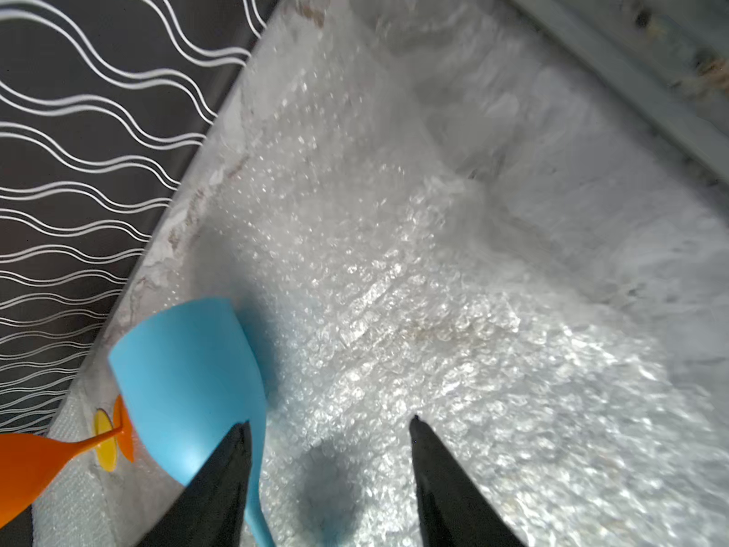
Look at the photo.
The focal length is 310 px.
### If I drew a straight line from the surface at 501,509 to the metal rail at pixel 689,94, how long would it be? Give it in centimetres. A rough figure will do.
16

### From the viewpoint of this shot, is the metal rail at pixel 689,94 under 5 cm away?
No

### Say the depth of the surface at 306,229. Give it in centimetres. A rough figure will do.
20

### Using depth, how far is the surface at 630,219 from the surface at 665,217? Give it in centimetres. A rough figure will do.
1

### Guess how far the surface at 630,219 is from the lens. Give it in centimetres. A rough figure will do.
12

